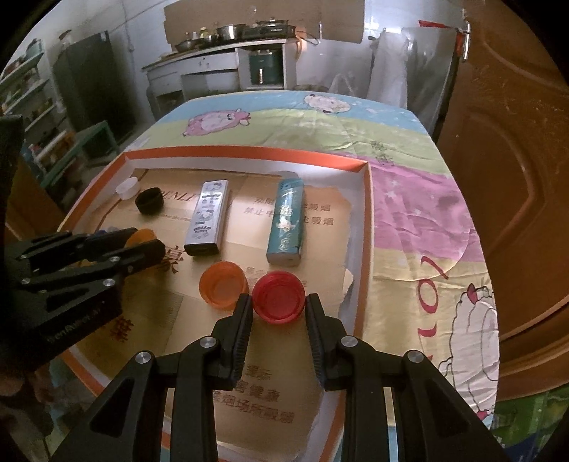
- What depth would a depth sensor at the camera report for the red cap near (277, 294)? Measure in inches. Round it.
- The camera is 5 in from the red cap near (277, 294).
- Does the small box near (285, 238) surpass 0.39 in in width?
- Yes.
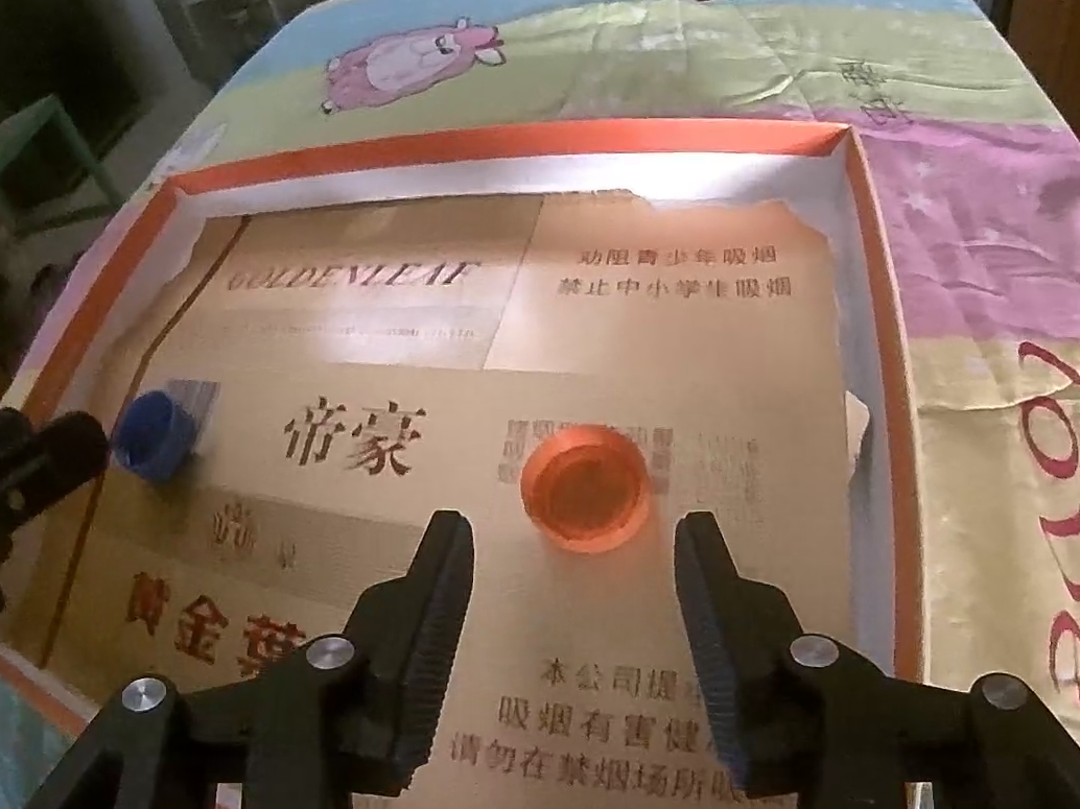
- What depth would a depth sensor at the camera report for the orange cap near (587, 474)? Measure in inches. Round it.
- The camera is 6 in from the orange cap near (587, 474).
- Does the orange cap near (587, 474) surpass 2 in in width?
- No.
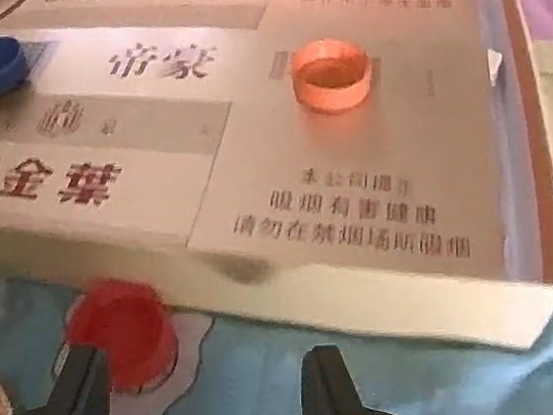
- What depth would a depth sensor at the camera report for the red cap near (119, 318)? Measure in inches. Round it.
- The camera is 7 in from the red cap near (119, 318).
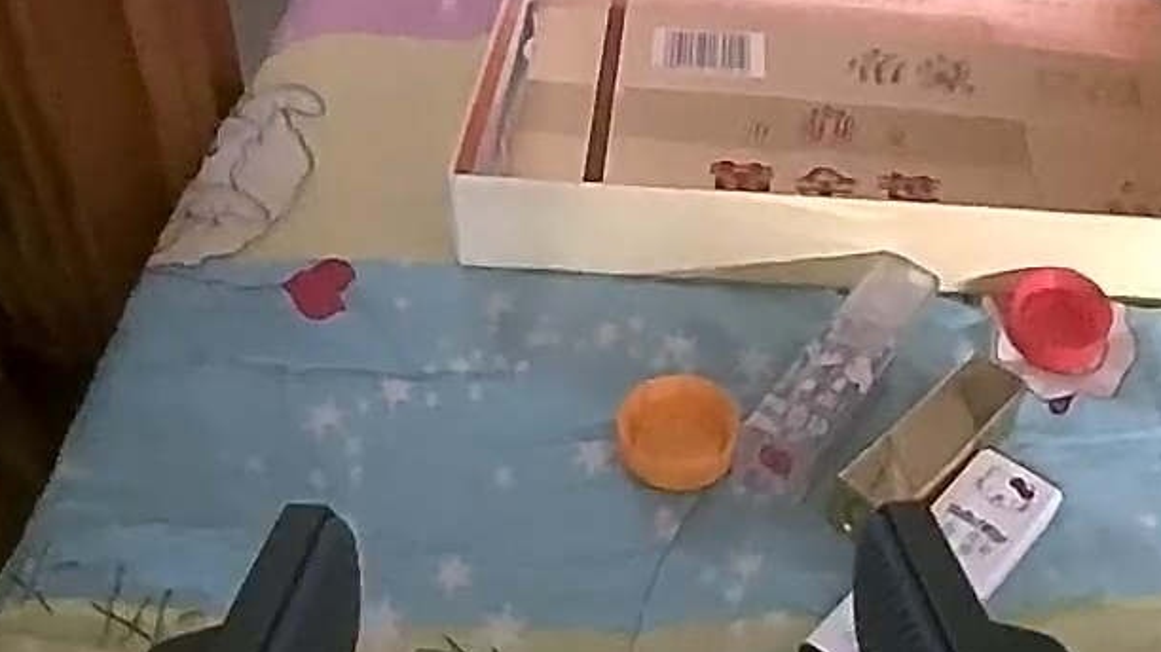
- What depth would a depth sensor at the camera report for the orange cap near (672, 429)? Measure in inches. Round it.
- The camera is 11 in from the orange cap near (672, 429).
